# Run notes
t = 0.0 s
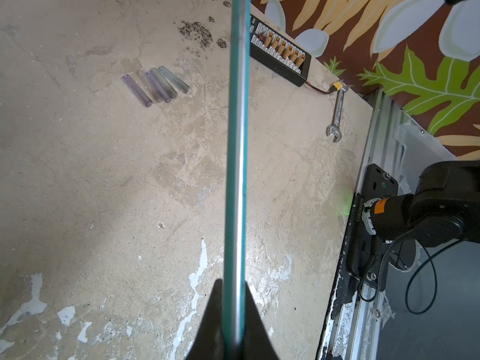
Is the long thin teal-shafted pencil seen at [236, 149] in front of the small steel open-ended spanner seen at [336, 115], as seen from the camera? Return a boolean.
true
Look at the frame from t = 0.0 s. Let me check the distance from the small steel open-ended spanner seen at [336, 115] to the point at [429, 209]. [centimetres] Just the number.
21.7
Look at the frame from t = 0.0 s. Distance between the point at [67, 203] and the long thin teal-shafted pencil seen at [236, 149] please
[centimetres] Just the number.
23.6
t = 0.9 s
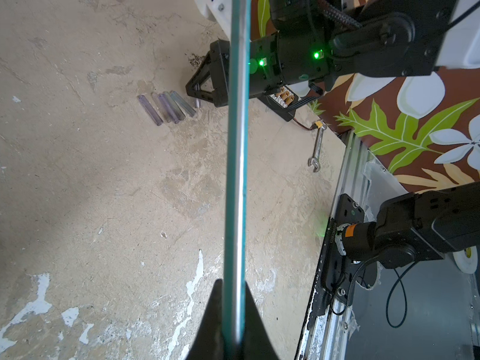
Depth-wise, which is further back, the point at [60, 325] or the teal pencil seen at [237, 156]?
point at [60, 325]
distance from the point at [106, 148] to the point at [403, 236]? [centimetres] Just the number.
41.6
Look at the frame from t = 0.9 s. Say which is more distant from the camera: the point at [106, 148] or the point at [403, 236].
point at [403, 236]
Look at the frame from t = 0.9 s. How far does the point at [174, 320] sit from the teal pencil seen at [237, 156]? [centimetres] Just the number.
25.1
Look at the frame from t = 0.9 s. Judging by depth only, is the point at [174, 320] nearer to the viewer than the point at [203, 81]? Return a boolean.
true
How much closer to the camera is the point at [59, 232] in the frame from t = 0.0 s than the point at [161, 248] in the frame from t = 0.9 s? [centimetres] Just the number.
5.3
